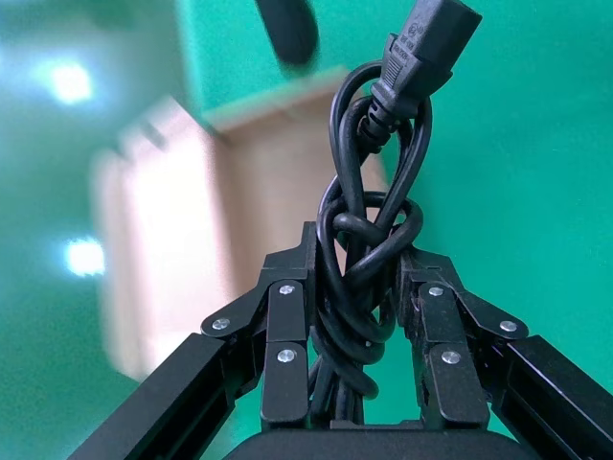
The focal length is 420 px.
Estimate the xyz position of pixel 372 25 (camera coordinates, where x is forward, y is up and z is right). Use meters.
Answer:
(0.490, 0.242, 0.078)

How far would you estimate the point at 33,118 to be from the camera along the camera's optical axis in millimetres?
675

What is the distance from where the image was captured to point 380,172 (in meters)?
0.457

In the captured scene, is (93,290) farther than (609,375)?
Yes

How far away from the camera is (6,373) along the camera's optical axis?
2.080 ft

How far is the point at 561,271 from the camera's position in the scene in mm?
390

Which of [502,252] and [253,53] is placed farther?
[253,53]

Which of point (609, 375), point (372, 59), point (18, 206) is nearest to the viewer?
point (609, 375)

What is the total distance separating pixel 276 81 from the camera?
20.77 inches

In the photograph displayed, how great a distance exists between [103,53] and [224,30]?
20.4 centimetres

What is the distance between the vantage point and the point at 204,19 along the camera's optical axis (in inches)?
22.67

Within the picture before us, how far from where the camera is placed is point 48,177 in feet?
2.136

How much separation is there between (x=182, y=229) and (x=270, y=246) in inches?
4.52

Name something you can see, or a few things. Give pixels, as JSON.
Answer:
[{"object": "knotted power cord", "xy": [367, 240]}]

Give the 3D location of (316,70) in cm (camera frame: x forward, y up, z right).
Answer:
(51.0, 19.5, 1.3)

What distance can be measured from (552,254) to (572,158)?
9.8cm

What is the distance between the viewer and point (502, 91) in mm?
429

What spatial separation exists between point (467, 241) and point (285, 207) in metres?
0.212
